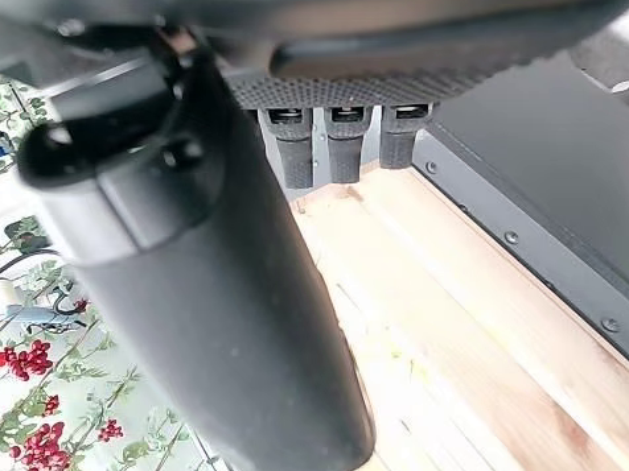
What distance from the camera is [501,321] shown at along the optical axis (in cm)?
31.6

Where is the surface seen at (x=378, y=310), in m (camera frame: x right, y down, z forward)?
(0.049, 0.058, 0.312)

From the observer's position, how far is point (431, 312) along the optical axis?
1.039 ft

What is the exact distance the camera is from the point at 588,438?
0.280 meters

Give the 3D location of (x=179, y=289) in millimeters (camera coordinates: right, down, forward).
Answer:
(-21, 8, 60)

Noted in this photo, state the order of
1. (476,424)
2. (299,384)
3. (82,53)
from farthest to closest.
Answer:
(476,424), (299,384), (82,53)

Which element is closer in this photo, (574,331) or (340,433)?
(340,433)

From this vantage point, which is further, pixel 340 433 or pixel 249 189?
pixel 340 433

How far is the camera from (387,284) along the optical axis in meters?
0.326

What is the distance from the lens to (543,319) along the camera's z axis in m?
0.317

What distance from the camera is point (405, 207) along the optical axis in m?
0.366

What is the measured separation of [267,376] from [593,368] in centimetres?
31.9

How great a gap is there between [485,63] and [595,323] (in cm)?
32.6

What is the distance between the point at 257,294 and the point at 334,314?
2.9 cm

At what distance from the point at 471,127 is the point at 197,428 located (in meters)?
0.387

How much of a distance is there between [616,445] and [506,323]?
0.099 meters

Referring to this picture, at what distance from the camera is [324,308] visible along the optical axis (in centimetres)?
8.4

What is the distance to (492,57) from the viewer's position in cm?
5.6

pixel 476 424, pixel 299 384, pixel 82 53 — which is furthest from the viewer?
pixel 476 424

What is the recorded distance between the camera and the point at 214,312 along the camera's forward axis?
2.52 inches

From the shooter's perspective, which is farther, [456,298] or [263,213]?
[456,298]

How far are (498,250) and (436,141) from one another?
0.371 feet

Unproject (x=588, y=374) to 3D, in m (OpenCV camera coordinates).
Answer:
(0.198, 0.100, 0.301)
